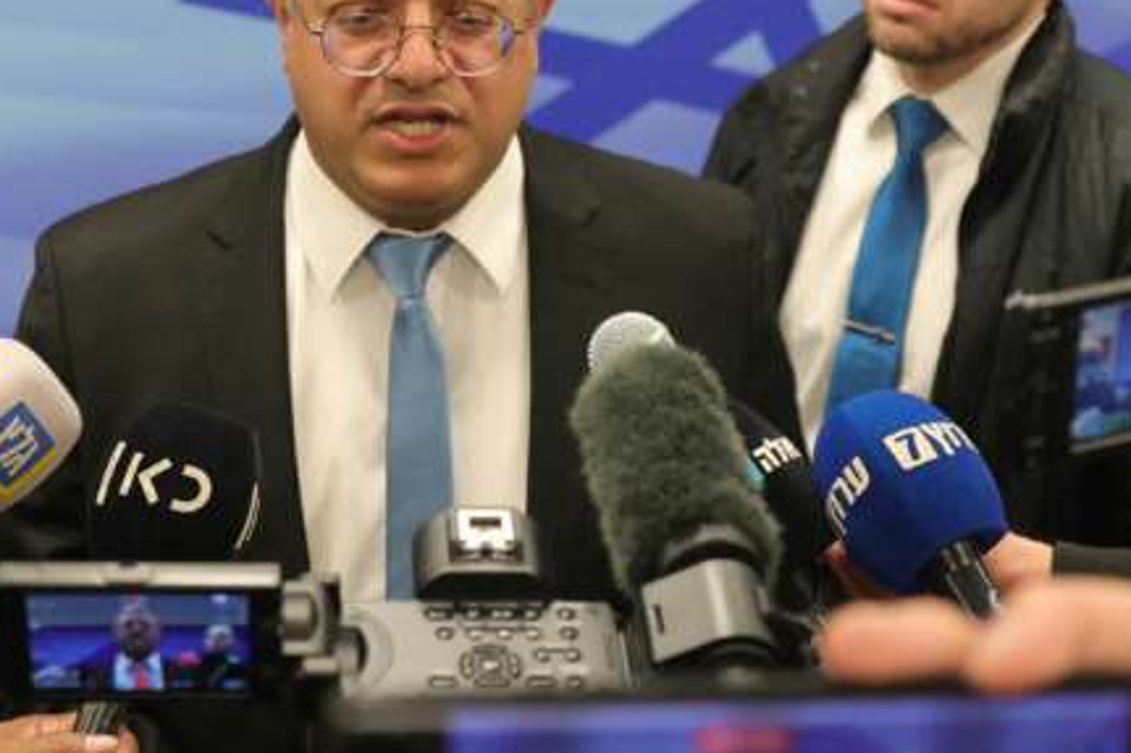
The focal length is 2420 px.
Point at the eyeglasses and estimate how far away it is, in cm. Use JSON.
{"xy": [389, 38], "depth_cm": 146.1}
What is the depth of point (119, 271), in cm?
152.8
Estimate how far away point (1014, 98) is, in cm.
194.0
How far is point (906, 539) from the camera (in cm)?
113.1
